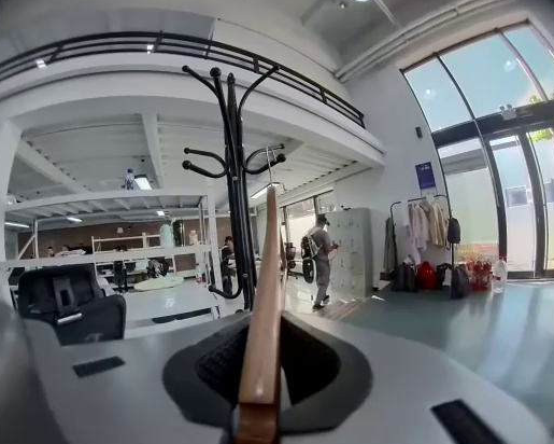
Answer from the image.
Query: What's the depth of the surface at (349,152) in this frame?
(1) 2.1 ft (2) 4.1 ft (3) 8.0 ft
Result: 3
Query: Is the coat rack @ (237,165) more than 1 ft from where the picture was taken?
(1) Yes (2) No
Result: 1
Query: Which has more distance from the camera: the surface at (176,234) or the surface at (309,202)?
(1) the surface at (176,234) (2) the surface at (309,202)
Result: 2
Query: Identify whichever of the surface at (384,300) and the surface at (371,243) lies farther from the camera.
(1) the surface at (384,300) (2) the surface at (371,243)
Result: 2
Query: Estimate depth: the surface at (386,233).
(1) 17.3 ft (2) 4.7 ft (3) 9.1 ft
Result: 3
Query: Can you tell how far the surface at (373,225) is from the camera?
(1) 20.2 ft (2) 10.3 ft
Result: 2
